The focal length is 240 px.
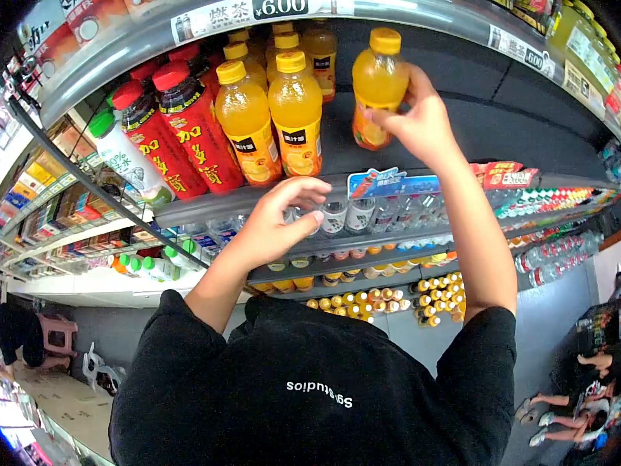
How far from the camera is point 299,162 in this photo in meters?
0.329

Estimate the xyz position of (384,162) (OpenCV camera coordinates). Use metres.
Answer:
(0.122, -0.117, 0.369)

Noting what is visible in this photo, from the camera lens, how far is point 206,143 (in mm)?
265

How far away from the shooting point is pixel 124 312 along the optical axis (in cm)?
132.9

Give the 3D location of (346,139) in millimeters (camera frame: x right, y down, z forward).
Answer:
(63, -164, 394)

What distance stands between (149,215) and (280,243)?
0.289 metres

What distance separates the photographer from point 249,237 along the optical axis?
0.885 ft

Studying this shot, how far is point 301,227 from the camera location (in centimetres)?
26.1

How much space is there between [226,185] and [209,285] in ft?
0.506

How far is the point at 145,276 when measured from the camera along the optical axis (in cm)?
68.2

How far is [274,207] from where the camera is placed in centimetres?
26.3

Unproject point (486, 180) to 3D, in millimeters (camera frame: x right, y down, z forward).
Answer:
(368, -113, 391)

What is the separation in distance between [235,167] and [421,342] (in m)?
1.508

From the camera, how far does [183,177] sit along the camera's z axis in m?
0.318

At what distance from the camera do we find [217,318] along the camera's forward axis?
0.315 metres
